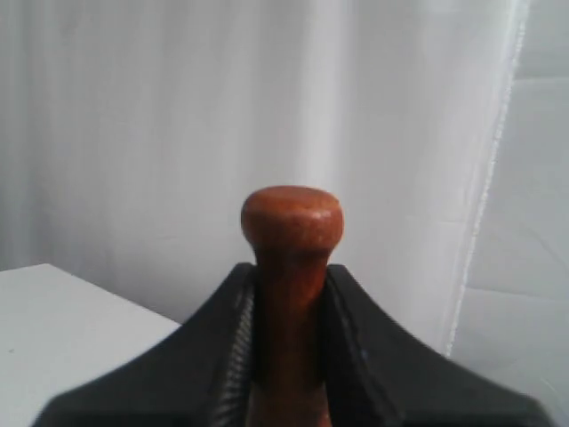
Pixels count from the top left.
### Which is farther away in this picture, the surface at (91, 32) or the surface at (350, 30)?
the surface at (91, 32)

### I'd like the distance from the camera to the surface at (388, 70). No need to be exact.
approximately 0.56 m

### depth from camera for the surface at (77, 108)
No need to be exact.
approximately 0.89 m

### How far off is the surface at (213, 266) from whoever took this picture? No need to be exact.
approximately 0.75 m

